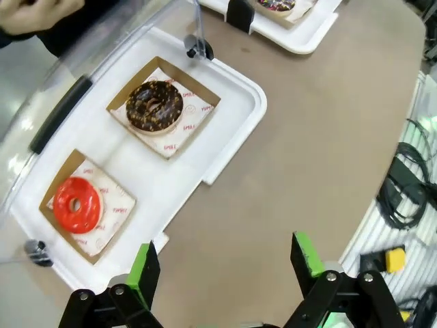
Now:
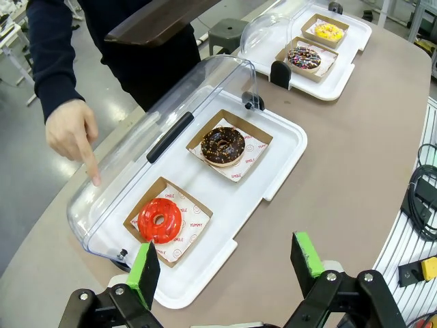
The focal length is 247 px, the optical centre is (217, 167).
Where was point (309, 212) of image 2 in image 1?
[261, 200]
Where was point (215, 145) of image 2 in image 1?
[143, 106]
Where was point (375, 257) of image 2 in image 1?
[337, 259]
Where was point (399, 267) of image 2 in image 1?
[360, 255]
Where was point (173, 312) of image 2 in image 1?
hidden
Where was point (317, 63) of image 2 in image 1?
[290, 5]
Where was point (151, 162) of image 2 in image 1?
[37, 156]
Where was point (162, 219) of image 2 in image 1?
[79, 204]
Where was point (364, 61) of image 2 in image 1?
[349, 13]
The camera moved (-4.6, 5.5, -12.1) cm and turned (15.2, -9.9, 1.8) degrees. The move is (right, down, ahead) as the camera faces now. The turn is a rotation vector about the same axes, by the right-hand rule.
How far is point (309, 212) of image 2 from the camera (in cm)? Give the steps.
Same point in image 1: (261, 200)
Lens distortion: too large to triangulate
Depth by eye ≈ 46.0 cm
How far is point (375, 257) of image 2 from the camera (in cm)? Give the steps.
Same point in image 1: (337, 259)
Lens distortion: too large to triangulate
Depth by eye ≈ 39.4 cm
